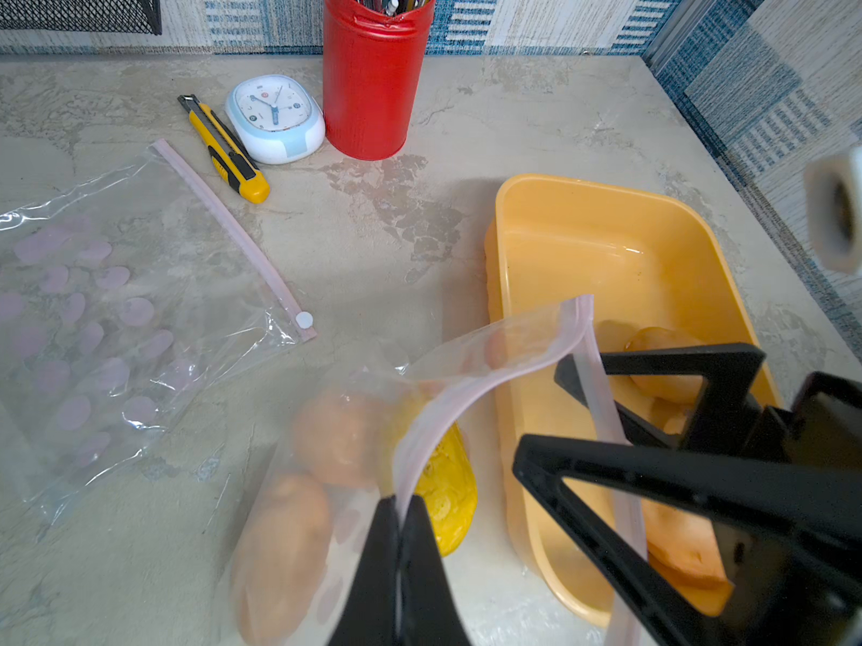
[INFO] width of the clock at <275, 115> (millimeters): 94
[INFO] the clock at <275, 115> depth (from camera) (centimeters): 40.1
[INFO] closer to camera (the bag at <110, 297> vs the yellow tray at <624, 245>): bag
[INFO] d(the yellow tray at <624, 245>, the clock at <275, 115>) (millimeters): 432
